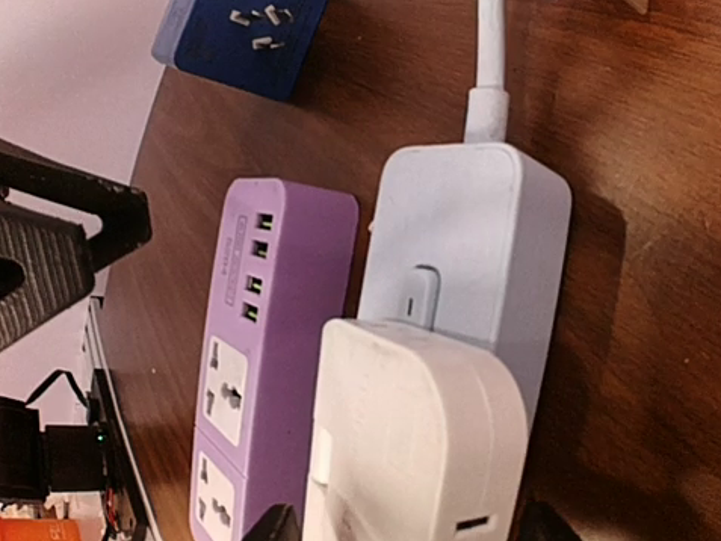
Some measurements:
Question: If you crop this photo a little at a time from the top edge, which of the blue cube socket or the white adapter plug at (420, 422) gets cut off first?
Answer: The blue cube socket

Question: If air were blown at the blue cube socket from the outside inward toward the photo's middle, which way would the blue cube socket be pushed, left or right?
Answer: Right

Question: Ranked by vertical place in the image, with rank 1 nearest the top edge, which of the white adapter plug or the blue cube socket has the lower-numbered rank?
Answer: The blue cube socket

Question: If motion from the blue cube socket's position to the white adapter plug's position continued one more equal step, would it end up to the left or right of the white adapter plug?
Answer: Right

Question: Pulled directly away from the camera, would the white adapter plug lead the way ahead of the blue cube socket?
Answer: No

Question: If a grayscale depth render shows close things white and distant things black, which would be whiter, the blue cube socket or the white adapter plug?
Answer: The white adapter plug

